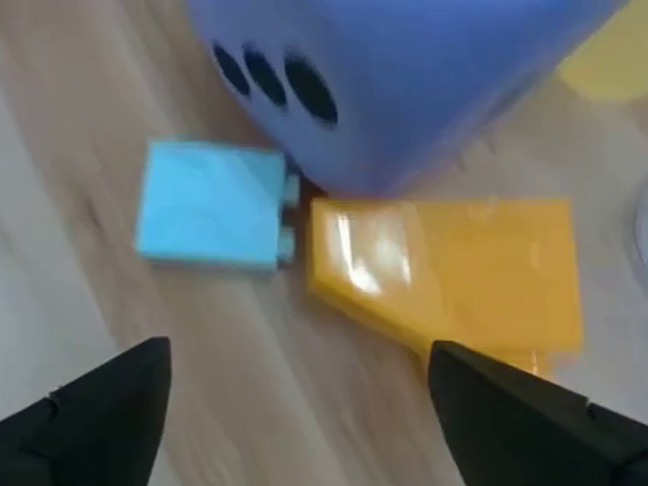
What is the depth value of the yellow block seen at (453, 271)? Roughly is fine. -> Roughly 117 millimetres
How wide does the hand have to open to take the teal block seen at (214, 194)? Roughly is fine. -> Roughly 38 millimetres
